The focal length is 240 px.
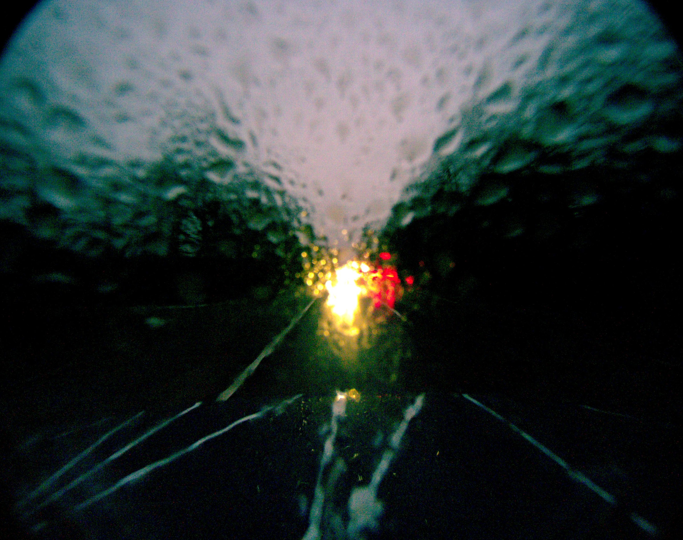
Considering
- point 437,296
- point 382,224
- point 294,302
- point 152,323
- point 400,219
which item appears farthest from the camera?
point 382,224

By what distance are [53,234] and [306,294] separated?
3653 cm

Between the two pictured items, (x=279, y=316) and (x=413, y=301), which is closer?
(x=279, y=316)

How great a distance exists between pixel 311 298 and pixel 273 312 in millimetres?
4277

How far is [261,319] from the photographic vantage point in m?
9.12

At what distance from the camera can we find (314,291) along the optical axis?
1974 cm

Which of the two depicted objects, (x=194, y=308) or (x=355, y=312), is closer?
(x=355, y=312)

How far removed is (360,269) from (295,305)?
37.8 metres

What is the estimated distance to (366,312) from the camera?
29.9ft

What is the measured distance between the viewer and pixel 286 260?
44097mm

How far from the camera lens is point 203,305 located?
1610cm

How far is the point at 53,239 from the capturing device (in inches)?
1193

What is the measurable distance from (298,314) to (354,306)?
2.60 metres

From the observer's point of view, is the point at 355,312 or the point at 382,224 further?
the point at 382,224

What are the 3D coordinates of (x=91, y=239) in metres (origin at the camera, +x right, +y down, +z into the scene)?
(-26.80, -3.56, 25.54)

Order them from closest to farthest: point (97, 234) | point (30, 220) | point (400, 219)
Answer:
1. point (97, 234)
2. point (30, 220)
3. point (400, 219)

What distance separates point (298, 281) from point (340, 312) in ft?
117

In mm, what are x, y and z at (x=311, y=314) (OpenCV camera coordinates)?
(-1226, 1607, 9289)

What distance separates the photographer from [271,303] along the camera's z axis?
1370cm

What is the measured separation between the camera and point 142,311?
16.1m

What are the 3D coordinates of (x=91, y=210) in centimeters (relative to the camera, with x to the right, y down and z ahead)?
(-2989, -736, 2848)

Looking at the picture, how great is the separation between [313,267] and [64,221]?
172 feet

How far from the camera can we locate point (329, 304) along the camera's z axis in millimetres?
11882
